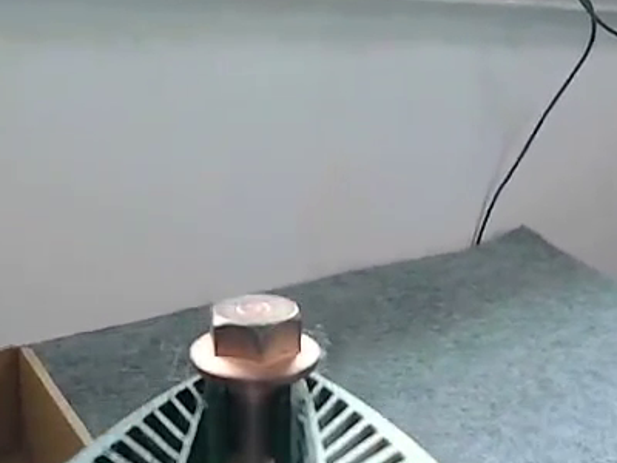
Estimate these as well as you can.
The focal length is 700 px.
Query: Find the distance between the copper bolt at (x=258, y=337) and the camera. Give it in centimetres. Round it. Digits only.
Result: 11
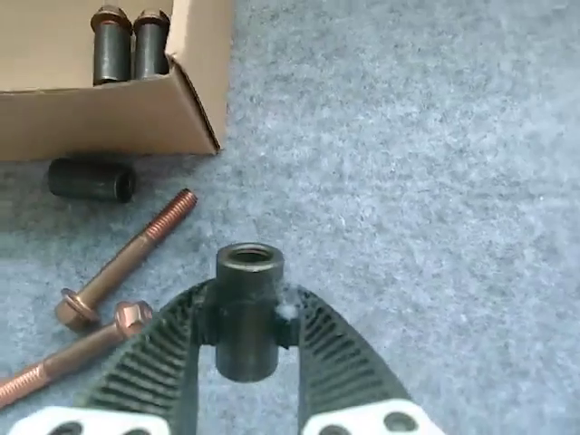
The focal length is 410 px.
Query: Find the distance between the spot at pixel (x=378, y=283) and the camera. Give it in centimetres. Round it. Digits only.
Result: 17
